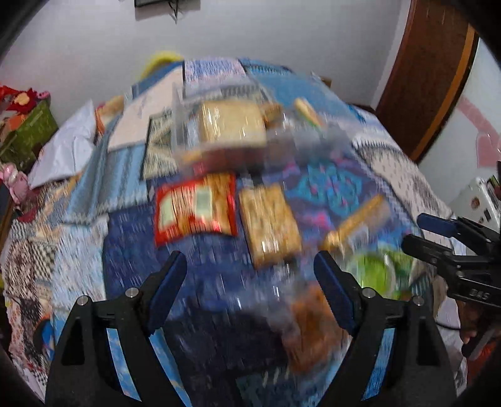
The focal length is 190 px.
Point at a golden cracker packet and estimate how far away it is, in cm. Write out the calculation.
Location: (269, 219)
Opposite edges: (260, 185), (279, 262)
Size in the image = √((279 − 260)² + (262 − 185)²) = 79 px
True size ≈ 7.9 cm
Distance = focal length × true size ÷ size in the image = 190 × 7.9 ÷ 79 = 19.0 cm
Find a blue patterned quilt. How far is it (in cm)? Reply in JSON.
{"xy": [131, 238], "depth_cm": 19.3}
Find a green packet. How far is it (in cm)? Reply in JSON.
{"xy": [379, 272], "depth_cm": 13.4}
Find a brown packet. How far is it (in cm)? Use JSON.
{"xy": [313, 332], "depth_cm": 13.4}
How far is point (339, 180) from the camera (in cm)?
25.6
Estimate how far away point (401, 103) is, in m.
1.307
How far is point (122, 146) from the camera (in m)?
0.289
